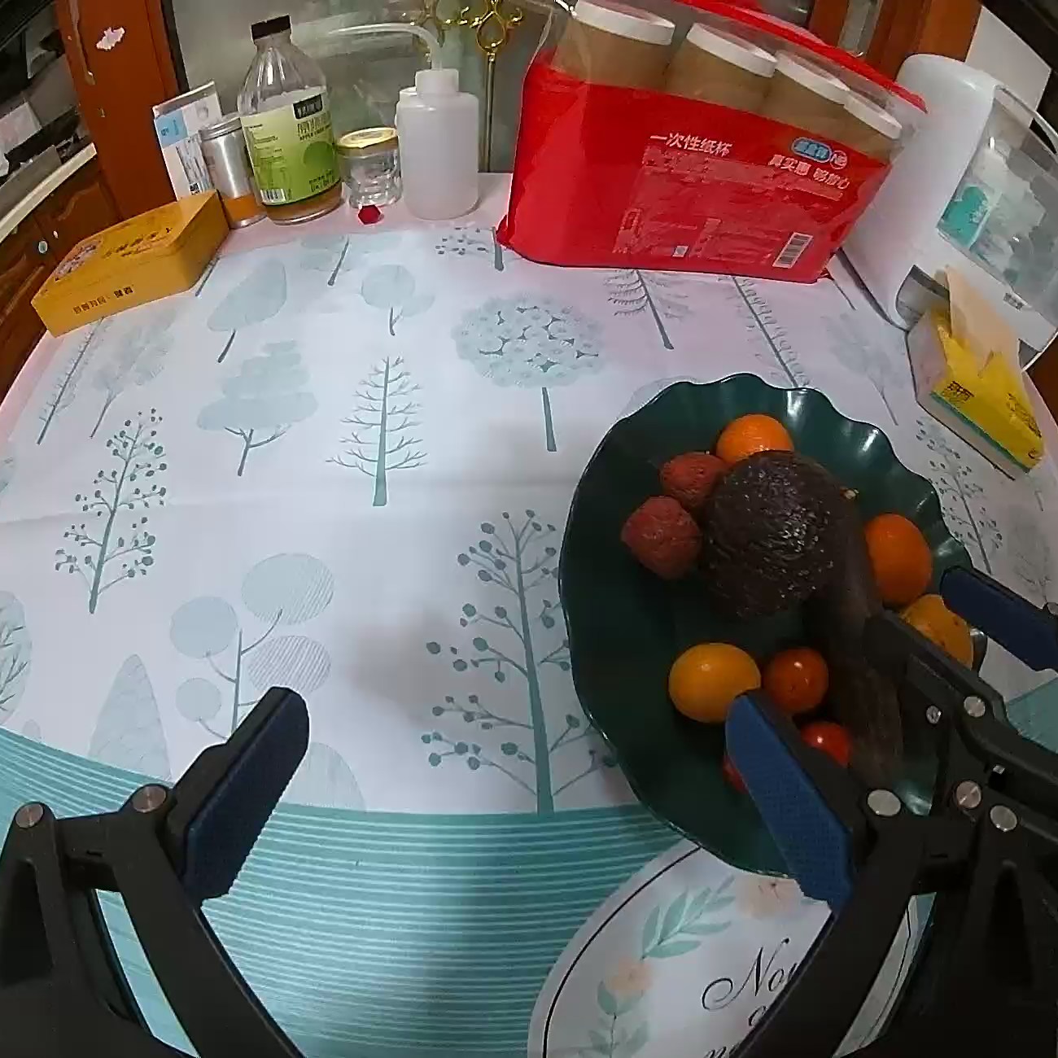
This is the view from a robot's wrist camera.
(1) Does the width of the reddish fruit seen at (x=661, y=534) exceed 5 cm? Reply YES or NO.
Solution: NO
